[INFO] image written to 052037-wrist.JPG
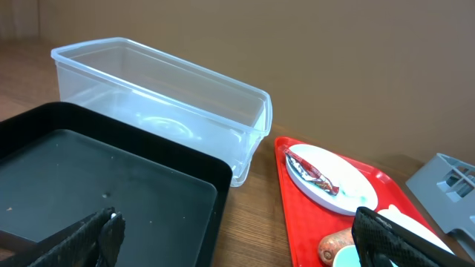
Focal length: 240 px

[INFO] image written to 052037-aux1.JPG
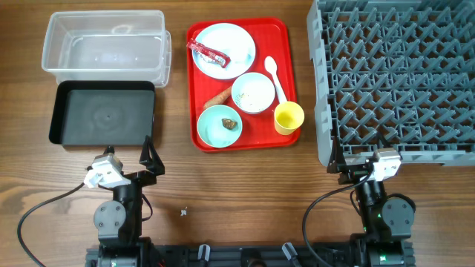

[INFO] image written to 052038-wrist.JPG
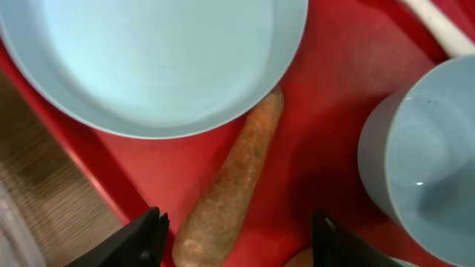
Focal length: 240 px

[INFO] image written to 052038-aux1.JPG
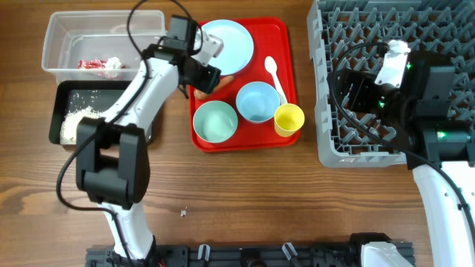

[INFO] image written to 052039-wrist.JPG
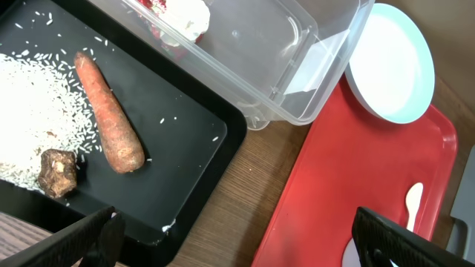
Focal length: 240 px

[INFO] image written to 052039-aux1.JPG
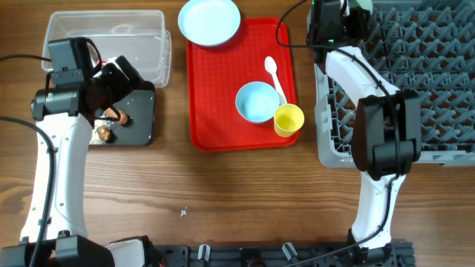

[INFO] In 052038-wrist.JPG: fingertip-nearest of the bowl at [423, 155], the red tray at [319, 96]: The red tray
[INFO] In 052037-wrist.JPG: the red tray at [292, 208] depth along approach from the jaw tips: 8.5 inches
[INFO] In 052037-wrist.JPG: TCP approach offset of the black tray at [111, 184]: 6.6 inches
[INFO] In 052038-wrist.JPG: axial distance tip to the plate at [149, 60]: 3.7 inches
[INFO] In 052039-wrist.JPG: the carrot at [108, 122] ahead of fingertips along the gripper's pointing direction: 5.5 inches
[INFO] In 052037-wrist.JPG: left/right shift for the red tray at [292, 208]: 3.4 inches right
